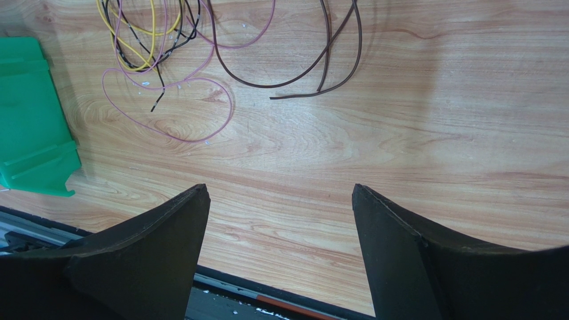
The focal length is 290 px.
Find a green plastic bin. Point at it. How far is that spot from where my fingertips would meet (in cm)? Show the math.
Where the fingertips would meet: at (279, 192), depth: about 14.9 cm
Green plastic bin: at (40, 161), depth: about 29.5 cm
Forward = object depth - fingertip depth = 29.5 - 14.9 = 14.6 cm
Right of the fingertips: about -24.9 cm
Down from the fingertips: about -1.5 cm
Total distance = sqrt(forward^2 + right^2 + down^2) = sqrt(14.6^2 + (-24.9)^2 + (-1.5)^2) = 28.9 cm
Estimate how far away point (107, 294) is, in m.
0.065
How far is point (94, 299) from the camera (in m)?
0.061
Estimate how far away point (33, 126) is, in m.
0.291
